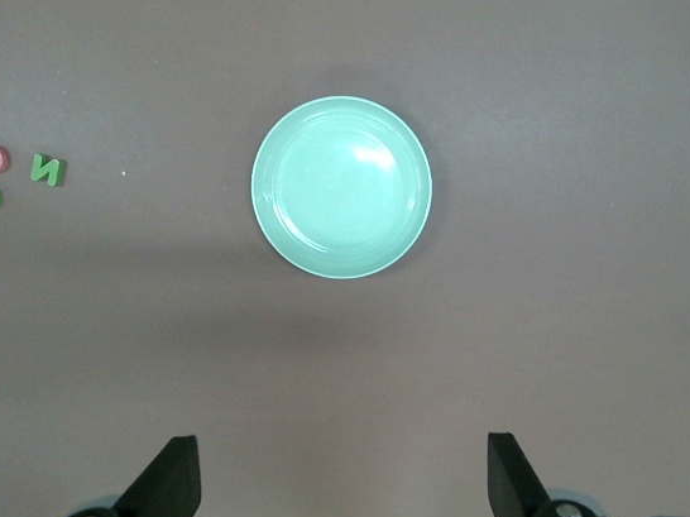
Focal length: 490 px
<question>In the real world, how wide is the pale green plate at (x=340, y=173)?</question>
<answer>19.8 cm</answer>
